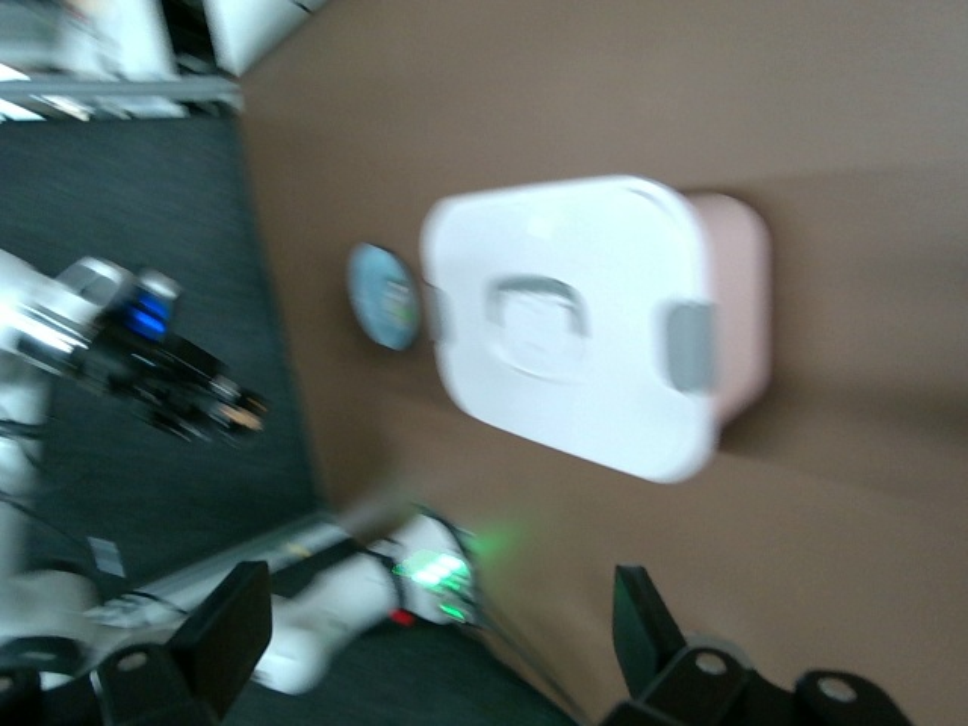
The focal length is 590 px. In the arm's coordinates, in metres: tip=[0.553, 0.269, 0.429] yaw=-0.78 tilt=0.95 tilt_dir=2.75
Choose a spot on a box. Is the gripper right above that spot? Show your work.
Box: pixel (583, 341)
Where the gripper would land: (953, 288)
Offset right in the picture ≈ -0.200 m
Offset up in the picture ≈ -0.061 m
Picture right, in the arm's axes = (cos(yaw), sin(yaw)) = (cos(-0.78), sin(-0.78)) = (0.711, -0.703)
Picture up, in the arm's axes = (-sin(yaw), cos(yaw)) = (0.703, 0.711)
Move = offset right × picture right + offset up × picture up = -0.200 × (0.711, -0.703) + (-0.061) × (0.703, 0.711) = (-0.185, 0.097) m
Target = tip + move = (0.553, 0.269) + (-0.185, 0.097) = (0.368, 0.366) m
Distance to move = √((-0.185)² + 0.097²) = 0.209 m
Lined up (within 0.02 m)? 0.209 ≥ 0.02, so no
